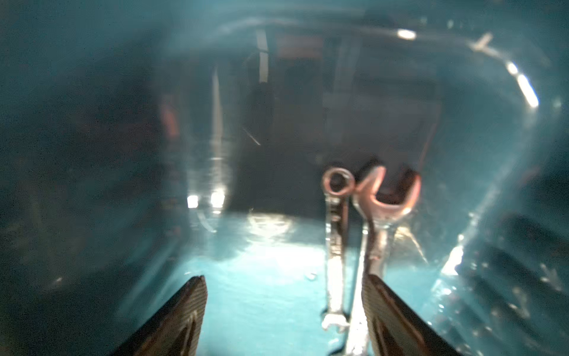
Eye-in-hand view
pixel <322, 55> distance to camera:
6.9 cm
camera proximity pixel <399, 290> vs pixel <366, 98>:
pixel <366, 98>
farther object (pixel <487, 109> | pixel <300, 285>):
pixel <300, 285>
